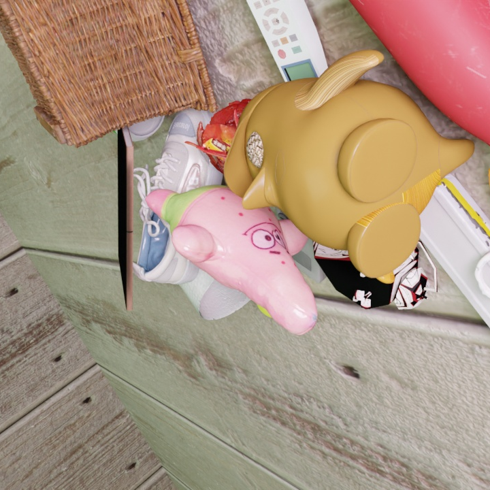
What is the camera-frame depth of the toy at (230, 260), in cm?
67.4
